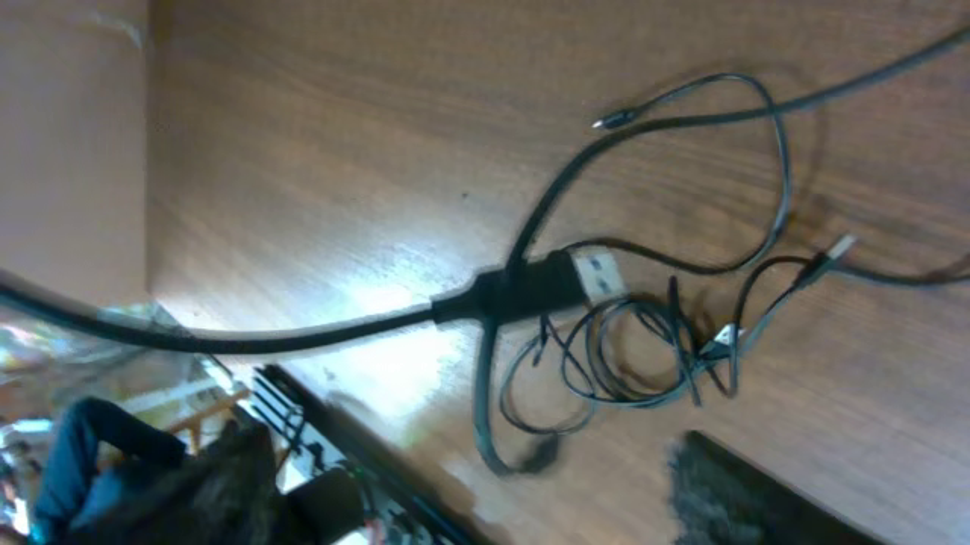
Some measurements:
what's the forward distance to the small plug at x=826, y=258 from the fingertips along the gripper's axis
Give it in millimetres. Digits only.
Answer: 160
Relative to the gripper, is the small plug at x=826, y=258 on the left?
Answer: no
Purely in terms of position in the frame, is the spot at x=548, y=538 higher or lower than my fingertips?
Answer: lower
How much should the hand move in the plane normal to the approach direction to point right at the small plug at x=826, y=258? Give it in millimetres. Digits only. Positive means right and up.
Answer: [176, -26]
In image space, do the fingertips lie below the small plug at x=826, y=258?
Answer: yes
